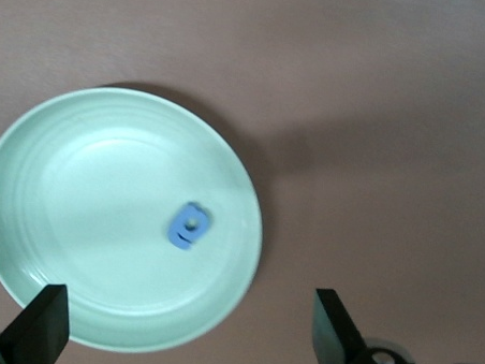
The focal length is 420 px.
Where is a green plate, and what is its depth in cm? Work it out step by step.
Pixel: (89, 178)
Edges: (1, 138), (241, 299)
Span in pixels = √((241 - 1)² + (299 - 138)²) = 289 px
True span ≈ 19.9 cm
Depth = focal length × true span / span in pixels = 420 × 19.9 / 289 = 28.9 cm
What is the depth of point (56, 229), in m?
0.317
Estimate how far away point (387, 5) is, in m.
0.269
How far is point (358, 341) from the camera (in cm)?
11.6
